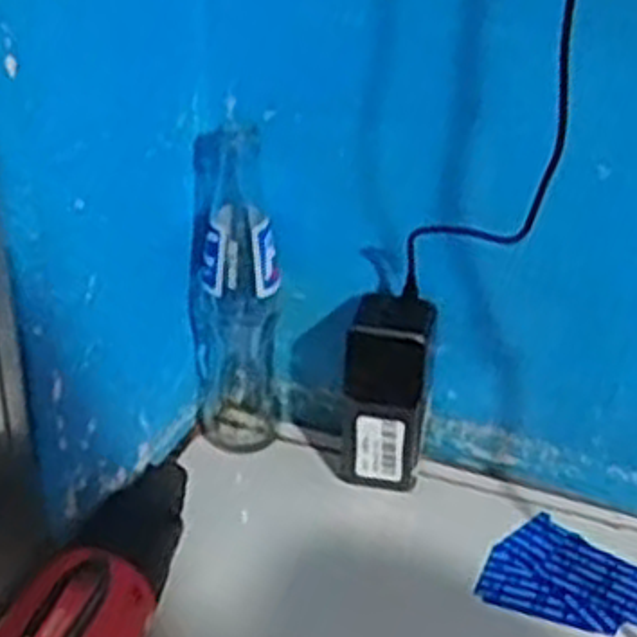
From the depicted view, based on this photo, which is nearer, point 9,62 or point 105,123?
point 9,62

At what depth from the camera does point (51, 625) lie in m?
0.630

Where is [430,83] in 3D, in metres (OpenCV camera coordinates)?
(0.068, -0.139, 0.747)

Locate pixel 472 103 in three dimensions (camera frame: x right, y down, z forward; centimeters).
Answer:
(9.2, -12.8, 74.5)

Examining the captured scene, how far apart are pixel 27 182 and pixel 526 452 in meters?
0.380

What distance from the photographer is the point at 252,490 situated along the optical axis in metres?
0.814

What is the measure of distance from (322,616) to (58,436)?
19.4 cm

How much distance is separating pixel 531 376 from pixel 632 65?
0.775 ft

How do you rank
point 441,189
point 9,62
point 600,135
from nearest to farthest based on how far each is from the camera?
point 9,62 → point 600,135 → point 441,189

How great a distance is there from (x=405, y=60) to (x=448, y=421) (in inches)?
10.04

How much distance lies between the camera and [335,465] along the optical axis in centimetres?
87.3

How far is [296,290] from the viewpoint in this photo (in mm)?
851

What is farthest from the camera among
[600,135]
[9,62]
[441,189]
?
[441,189]

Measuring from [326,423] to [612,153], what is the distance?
0.304 meters

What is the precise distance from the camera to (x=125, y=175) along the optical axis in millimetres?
755

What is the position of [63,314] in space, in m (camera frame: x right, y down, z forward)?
(-0.145, -0.002, 0.720)

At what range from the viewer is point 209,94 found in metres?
0.791

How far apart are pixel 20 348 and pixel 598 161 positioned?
34.8 centimetres

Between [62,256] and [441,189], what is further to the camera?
[441,189]

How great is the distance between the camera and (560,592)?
2.480 ft

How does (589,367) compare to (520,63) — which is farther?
(589,367)

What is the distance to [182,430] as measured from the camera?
2.892 feet

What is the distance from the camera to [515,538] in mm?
806
